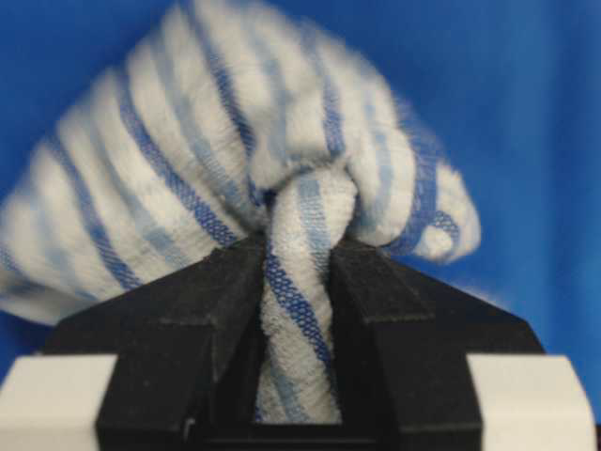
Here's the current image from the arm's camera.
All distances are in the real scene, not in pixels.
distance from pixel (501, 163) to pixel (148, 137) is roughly 12.3 cm
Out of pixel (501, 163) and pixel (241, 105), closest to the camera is pixel (241, 105).
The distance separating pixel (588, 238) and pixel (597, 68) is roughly 6.2 cm.
